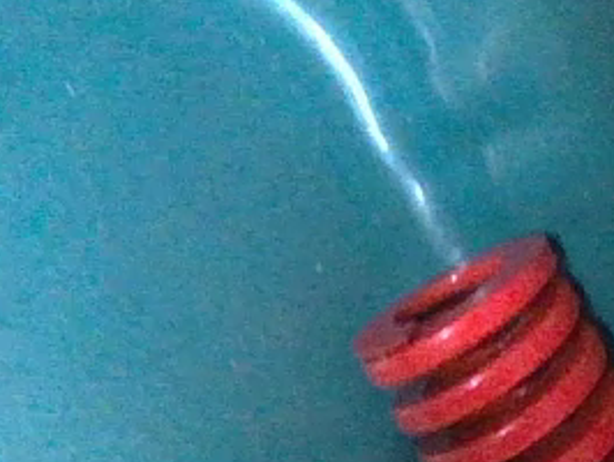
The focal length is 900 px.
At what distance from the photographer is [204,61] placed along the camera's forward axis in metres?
0.124

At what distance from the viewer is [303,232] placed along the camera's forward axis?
0.414 feet

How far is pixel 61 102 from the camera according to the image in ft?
0.396

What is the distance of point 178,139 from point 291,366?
34mm

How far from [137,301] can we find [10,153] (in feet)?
0.080

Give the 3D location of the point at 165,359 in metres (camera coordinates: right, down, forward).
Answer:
(-0.019, 0.017, 0.122)

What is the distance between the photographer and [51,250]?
120 millimetres

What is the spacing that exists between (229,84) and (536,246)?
4.7 cm

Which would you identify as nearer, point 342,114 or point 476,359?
point 476,359

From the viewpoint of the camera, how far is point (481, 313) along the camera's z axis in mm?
104

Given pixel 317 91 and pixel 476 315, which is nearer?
pixel 476 315

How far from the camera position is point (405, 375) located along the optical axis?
10.8 cm

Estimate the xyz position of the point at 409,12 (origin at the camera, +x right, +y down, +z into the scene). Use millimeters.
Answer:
(13, -27, 113)

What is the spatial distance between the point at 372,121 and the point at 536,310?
3.7 cm

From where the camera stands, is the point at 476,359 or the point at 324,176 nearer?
the point at 476,359

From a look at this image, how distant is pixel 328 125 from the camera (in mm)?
127

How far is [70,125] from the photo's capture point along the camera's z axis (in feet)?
0.397

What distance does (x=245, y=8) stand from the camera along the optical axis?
0.124 metres

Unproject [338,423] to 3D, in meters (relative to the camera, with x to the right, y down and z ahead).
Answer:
(0.005, 0.027, 0.126)
